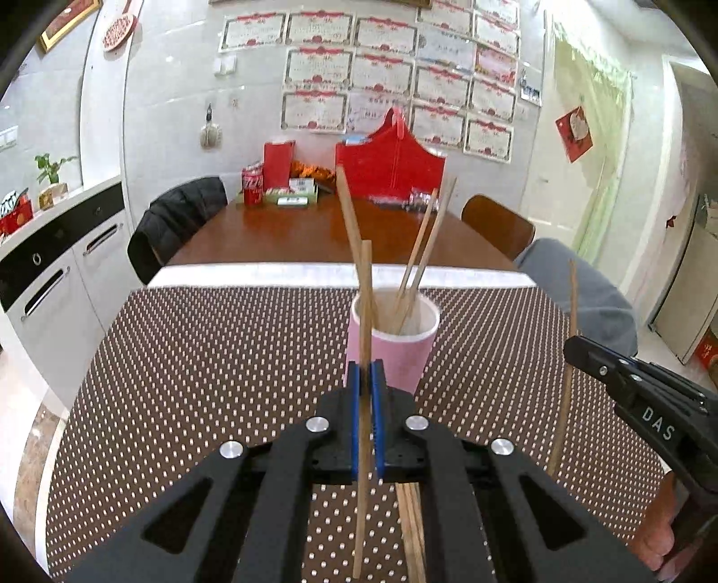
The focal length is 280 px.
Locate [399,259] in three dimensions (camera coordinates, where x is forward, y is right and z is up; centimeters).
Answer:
(57.1, 7.9, 8.4)

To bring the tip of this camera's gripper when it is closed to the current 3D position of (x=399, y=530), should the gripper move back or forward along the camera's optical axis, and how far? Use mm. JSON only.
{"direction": "forward", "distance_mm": 38}

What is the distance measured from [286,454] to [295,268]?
448 millimetres

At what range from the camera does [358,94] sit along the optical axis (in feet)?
2.958

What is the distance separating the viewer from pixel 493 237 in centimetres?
91.8

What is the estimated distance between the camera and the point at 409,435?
7.4 centimetres

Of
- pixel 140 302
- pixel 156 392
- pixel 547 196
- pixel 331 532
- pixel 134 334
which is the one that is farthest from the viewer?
pixel 547 196

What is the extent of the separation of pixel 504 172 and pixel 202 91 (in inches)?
57.73

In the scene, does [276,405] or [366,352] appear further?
[276,405]

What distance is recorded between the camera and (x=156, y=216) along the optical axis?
54.9cm

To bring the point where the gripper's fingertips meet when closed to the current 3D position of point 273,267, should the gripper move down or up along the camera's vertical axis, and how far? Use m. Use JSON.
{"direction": "up", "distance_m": 0.094}

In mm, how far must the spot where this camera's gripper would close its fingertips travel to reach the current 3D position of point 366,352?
10

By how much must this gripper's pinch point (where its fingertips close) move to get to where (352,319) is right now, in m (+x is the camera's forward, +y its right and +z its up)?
(0.102, -0.007, 0.019)

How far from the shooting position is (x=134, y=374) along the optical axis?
249 millimetres

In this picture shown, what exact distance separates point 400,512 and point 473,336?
0.273m

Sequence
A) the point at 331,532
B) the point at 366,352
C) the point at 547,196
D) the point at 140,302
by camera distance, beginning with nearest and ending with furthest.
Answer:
the point at 366,352 < the point at 331,532 < the point at 140,302 < the point at 547,196

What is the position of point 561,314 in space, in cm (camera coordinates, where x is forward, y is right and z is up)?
(45.9, 41.1, -2.8)

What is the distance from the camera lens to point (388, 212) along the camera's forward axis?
86.2 centimetres

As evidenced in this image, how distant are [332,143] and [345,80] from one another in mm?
287

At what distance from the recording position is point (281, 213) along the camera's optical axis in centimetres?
75.6

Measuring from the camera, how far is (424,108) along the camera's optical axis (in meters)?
0.958

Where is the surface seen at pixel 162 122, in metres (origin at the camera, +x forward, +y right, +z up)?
(0.793, -0.885, 0.791)

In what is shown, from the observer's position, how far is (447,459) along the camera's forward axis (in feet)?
0.203

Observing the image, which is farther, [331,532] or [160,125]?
[160,125]

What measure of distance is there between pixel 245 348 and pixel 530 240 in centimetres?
83.3

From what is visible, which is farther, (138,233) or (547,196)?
(547,196)

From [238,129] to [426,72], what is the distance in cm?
83.1
